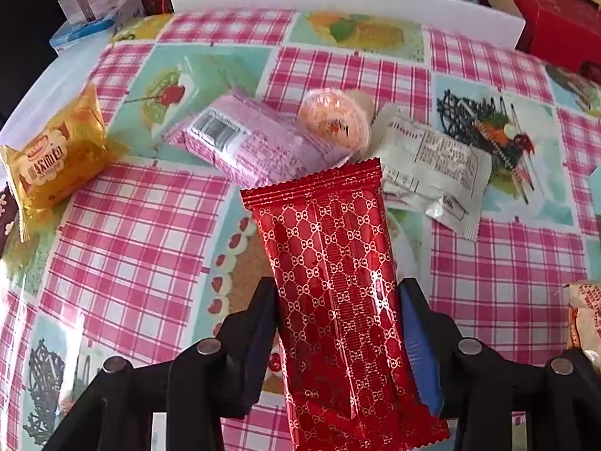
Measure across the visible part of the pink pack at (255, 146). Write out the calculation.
True size ≈ 4.7 cm
Opposite edges: (235, 183), (276, 111)
Apparent size = √((276 - 235)² + (183 - 111)²) = 83 px
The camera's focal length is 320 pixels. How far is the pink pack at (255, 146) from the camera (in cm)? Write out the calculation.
Distance from the camera = focal length × true size / apparent size = 320 × 4.7 / 83 = 18.1 cm
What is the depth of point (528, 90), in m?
0.24
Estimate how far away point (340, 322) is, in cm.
11.0
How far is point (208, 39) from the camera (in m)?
0.24
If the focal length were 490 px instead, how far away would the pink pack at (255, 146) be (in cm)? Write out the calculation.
Distance from the camera = focal length × true size / apparent size = 490 × 4.7 / 83 = 27.7 cm
